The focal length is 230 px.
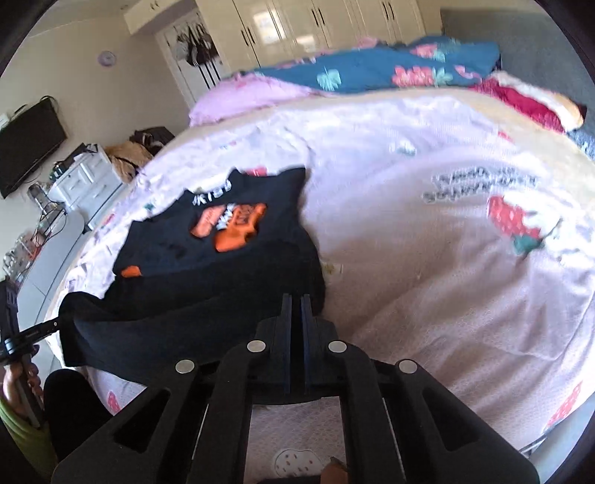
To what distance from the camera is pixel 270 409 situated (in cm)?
15.2

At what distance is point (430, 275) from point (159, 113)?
331.0 centimetres

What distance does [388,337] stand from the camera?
0.153 meters

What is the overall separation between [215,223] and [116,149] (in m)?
1.990

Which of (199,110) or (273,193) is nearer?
(273,193)

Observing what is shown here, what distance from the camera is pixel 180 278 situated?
29.5 centimetres

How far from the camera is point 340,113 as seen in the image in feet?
1.821

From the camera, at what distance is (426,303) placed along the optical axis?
0.158 meters

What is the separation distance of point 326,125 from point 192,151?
0.472 m

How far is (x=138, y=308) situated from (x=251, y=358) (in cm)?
30.7

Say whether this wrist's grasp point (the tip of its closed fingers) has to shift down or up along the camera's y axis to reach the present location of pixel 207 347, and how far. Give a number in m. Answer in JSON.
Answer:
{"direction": "down", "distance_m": 0.053}

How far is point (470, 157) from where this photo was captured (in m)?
0.290

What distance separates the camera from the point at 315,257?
0.243 m

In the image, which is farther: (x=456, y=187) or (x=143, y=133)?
(x=143, y=133)

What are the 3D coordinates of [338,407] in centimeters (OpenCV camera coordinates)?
(3.2, 12.1, 13.6)

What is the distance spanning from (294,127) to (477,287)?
587mm

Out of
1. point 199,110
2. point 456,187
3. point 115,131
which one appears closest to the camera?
point 456,187

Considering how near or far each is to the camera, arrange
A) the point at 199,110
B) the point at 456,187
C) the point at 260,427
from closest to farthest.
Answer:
the point at 260,427 → the point at 456,187 → the point at 199,110

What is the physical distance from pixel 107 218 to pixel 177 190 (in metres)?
0.393

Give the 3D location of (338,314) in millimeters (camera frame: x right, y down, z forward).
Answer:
(37, 61, 191)

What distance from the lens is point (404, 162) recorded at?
32.9 centimetres

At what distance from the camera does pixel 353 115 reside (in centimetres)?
52.3

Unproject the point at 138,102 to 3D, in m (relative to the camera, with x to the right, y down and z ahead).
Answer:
(-1.886, -1.697, 1.837)

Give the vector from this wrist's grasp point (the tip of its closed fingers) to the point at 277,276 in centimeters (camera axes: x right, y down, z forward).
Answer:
(-2.0, -0.3, 11.1)

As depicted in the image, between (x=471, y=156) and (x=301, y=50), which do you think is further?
(x=301, y=50)

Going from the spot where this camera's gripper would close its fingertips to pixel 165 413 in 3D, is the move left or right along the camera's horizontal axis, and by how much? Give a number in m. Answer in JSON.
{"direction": "left", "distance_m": 0.037}

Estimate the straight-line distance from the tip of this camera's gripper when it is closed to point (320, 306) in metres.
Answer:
0.073
